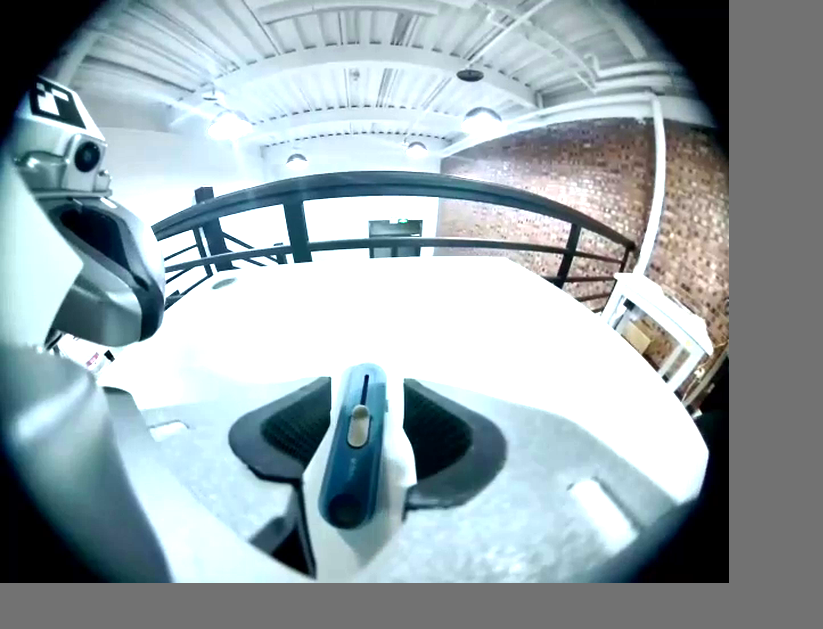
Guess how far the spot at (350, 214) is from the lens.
Somewhere near 484.0 centimeters.
